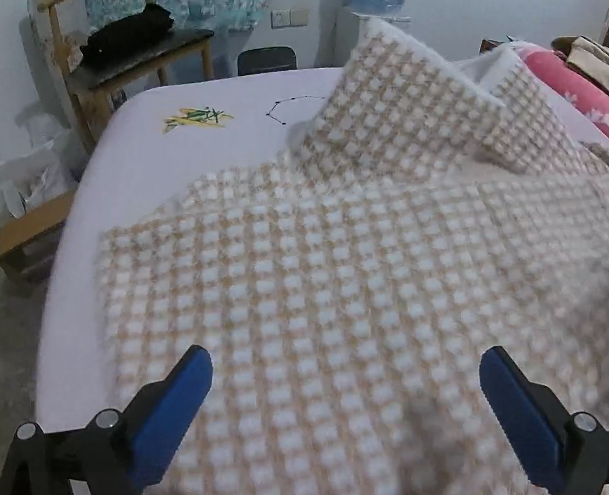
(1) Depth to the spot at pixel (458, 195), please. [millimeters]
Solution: Around 186 millimeters.
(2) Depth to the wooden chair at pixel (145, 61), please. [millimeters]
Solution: Around 694 millimeters.
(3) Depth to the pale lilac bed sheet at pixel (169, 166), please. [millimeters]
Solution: Around 243 millimeters.
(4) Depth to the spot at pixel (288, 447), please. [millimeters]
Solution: Around 114 millimeters.
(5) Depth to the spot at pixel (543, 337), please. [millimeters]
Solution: Around 136 millimeters.
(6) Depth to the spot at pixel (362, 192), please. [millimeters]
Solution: Around 193 millimeters.
